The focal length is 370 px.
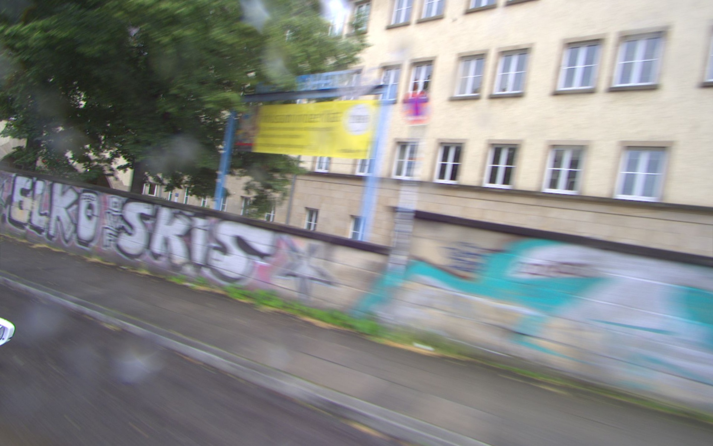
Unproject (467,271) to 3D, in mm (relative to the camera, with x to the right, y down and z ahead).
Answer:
(1386, 473, 4637)

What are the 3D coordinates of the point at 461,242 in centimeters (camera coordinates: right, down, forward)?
(132, 11, 468)

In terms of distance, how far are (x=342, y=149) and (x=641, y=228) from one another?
37.5 feet

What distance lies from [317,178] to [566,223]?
12885 millimetres

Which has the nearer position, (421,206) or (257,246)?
(257,246)

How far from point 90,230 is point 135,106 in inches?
113

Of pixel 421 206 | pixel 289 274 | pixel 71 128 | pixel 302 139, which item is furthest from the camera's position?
pixel 421 206

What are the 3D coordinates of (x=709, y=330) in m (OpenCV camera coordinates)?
(3.47, 0.93, 3.61)

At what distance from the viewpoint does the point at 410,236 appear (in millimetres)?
4998

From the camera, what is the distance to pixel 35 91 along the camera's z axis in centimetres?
808

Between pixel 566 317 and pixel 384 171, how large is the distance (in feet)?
49.3

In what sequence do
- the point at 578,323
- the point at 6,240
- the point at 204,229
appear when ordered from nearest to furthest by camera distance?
the point at 578,323 → the point at 204,229 → the point at 6,240

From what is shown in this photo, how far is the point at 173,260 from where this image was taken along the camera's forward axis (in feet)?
22.8

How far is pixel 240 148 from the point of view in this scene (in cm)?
837

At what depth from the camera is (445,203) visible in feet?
54.3

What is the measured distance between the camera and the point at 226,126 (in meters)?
9.62

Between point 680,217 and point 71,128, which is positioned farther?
point 680,217

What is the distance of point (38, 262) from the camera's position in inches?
295

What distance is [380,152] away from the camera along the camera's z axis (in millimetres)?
6264

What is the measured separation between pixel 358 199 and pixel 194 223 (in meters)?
13.1

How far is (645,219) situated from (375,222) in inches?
425

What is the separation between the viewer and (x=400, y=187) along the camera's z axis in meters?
17.9
